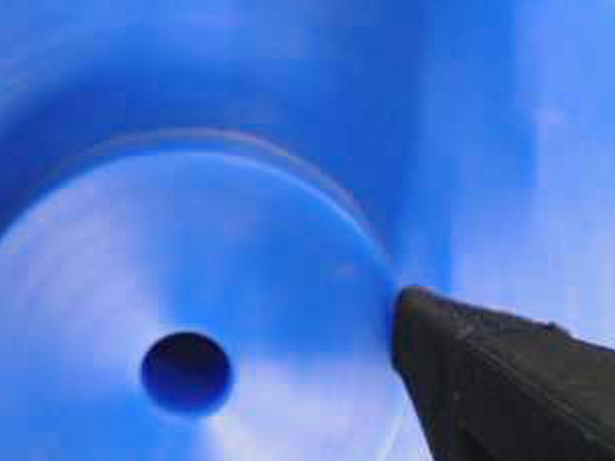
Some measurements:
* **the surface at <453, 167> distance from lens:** 19.0cm
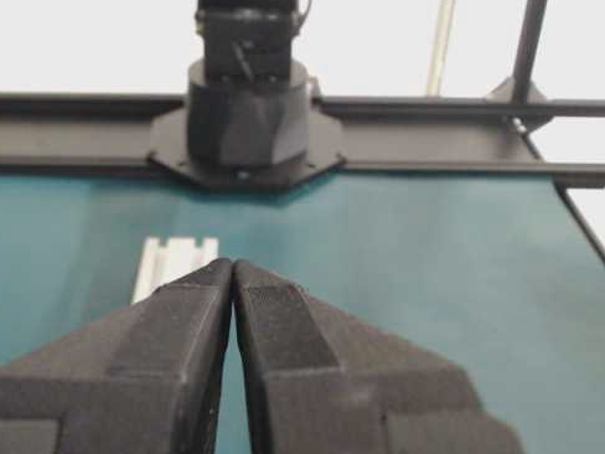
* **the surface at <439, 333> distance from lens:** 63.3cm
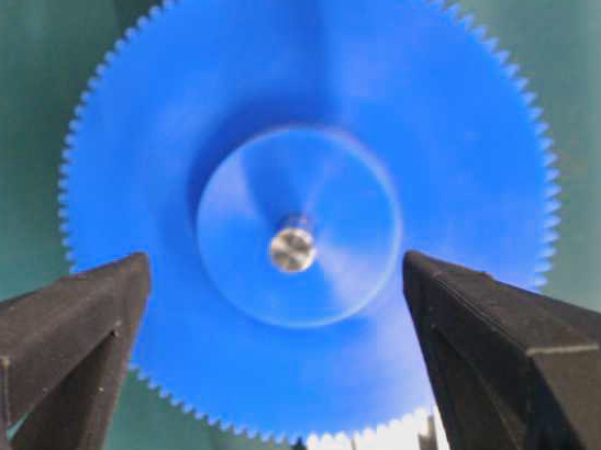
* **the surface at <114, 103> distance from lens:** 19.6cm
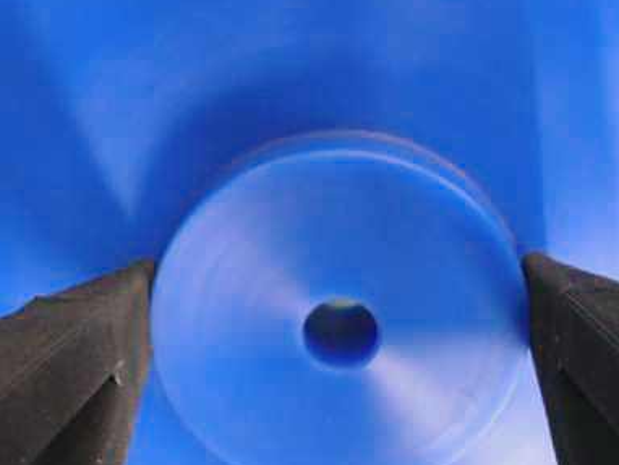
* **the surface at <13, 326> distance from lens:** 13.1cm
